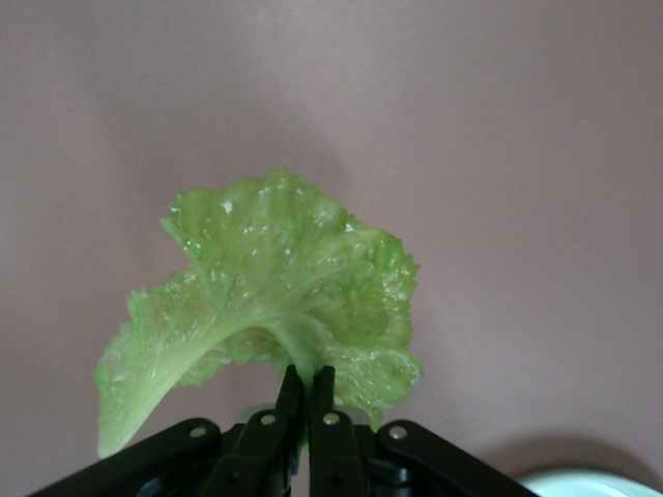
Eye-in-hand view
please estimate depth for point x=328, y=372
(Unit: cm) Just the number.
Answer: 15.3
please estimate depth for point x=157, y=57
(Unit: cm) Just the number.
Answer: 26.6
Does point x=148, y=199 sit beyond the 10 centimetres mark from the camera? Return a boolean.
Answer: true
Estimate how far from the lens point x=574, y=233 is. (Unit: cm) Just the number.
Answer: 27.5
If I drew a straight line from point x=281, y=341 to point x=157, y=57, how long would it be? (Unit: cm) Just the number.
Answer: 22.3
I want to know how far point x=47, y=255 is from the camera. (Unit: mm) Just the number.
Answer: 293
